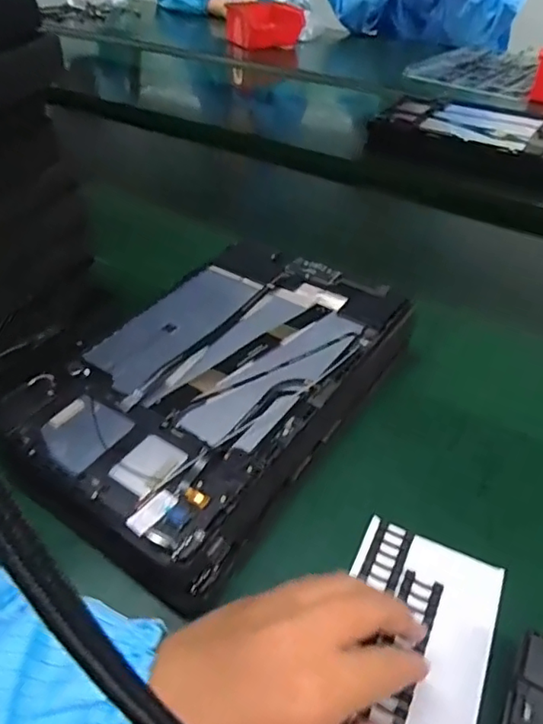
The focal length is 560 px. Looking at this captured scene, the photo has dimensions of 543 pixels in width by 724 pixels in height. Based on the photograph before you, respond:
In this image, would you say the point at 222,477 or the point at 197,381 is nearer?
the point at 222,477

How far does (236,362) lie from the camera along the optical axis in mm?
344

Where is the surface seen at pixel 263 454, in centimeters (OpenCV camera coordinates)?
(-0.4, 4.8, 28.9)

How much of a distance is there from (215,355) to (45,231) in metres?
0.143

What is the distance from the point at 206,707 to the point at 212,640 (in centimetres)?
2.7

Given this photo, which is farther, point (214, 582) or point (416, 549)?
point (416, 549)

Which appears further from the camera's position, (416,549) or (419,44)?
(419,44)

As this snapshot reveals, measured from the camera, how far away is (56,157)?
359 millimetres

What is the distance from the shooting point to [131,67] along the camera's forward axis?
181.3 centimetres

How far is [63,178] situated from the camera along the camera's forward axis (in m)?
0.369

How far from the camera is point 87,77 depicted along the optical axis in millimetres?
1802

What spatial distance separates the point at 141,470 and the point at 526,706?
195 mm

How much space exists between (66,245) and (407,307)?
0.241 metres

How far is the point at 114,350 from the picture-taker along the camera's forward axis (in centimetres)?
35.3

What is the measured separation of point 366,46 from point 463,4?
0.898 ft

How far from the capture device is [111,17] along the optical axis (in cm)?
133.8

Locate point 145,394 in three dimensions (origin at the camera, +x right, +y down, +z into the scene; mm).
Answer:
(-72, 19, 319)

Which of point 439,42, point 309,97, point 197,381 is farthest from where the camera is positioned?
point 309,97

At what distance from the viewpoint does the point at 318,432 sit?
32.2cm

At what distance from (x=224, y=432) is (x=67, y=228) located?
19.2cm

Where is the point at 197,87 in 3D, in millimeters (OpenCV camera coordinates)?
(-215, -797, 1612)

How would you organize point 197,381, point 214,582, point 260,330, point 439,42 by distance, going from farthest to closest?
point 439,42
point 260,330
point 197,381
point 214,582

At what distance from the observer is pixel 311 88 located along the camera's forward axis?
157.1 cm
